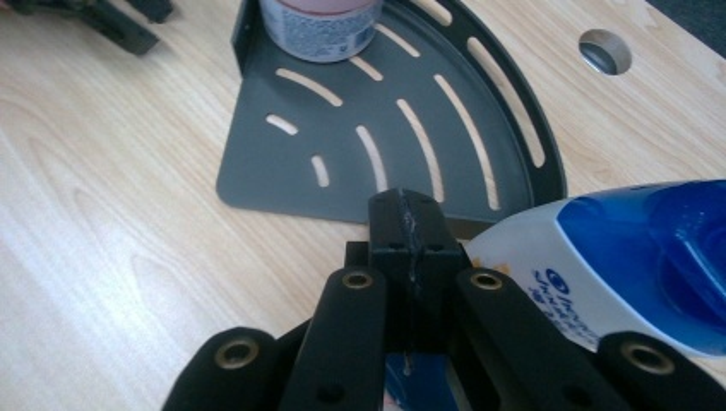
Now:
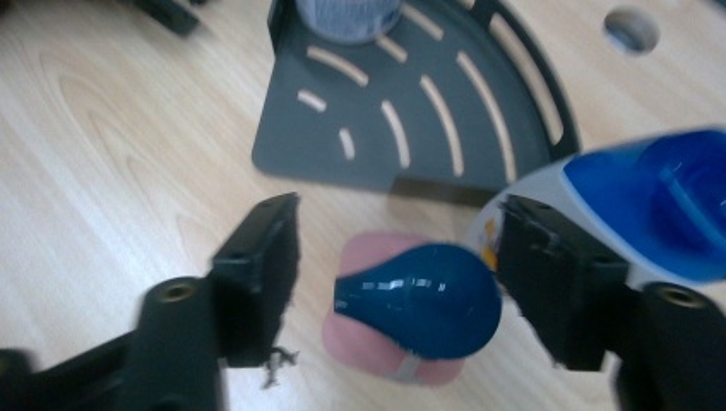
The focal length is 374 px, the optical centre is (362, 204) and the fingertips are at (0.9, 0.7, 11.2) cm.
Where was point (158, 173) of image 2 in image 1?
[109, 207]
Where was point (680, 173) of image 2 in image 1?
[694, 234]
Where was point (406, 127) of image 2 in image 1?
[383, 153]
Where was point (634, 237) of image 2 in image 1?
[637, 299]
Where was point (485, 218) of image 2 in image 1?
[474, 254]
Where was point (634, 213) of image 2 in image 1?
[640, 273]
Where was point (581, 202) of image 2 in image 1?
[578, 255]
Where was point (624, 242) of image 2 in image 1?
[625, 303]
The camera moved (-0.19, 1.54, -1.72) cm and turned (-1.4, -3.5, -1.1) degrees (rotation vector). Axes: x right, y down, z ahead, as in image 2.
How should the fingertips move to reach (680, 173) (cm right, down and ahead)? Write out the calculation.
Same point in image 1: (694, 234)
Lens distortion: small
Without the rotation = (694, 234) rotated by (1.4, 3.5, 1.1) degrees = (736, 233)
Disparity in y = 233 - 173 = 60 px
Pixels from centre = 233 - 204 = 29 px
Depth = (focal length × move down - pixels from centre × move ahead) / disparity = (374 × 1.54 - 29 × (-1.72)) / 60 = (575.96 - (-49.88)) / 60 = 625.84 / 60 = 10.4 cm
Right of the camera ≈ 9.0 cm
Down from the camera ≈ -0.9 cm
From the fingertips = (right, down, depth) - fingertips = (9.0, -0.9, 10.4) - (0.9, 0.7, 11.2) = (8.1, -1.6, -0.8) cm
If I closed now, would that point be between the fingertips? no
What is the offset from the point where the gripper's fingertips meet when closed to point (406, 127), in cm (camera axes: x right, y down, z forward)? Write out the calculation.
Same point in image 1: (383, 153)
Lens distortion: small
Without the rotation = (383, 153) rotated by (1.4, 3.5, 1.1) degrees = (407, 144)
Disparity in y = 144 - 127 = 17 px
Pixels from centre = 144 - 204 = -60 px
Depth = (focal length × move down - pixels from centre × move ahead) / disparity = (374 × 1.54 - (-60) × (-1.72)) / 17 = (575.96 - 103.2) / 17 = 472.76 / 17 = 27.8 cm
Right of the camera = (x - centre x) × depth / focal length = (406 - 362) × 27.8 / 374 = 3.3 cm
Down from the camera = (y - centre y) × depth / focal length = (127 - 204) × 27.8 / 374 = -5.7 cm
From the fingertips = (right, down, depth) - fingertips = (3.3, -5.7, 27.8) - (0.9, 0.7, 11.2) = (2.4, -6.4, 16.6) cm
If I closed now, would that point be between the fingertips? no
